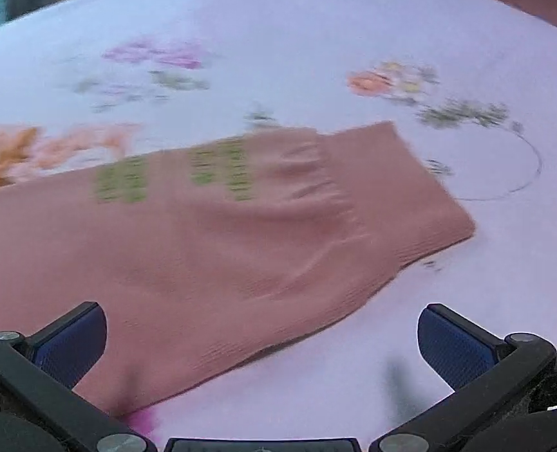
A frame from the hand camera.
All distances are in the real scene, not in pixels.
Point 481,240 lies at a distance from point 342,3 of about 0.298 m.
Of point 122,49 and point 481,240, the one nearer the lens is point 481,240.
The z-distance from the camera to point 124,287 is 0.215 m.
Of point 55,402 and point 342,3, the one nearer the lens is point 55,402.
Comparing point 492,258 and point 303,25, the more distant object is point 303,25.
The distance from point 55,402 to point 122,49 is 0.380 m.
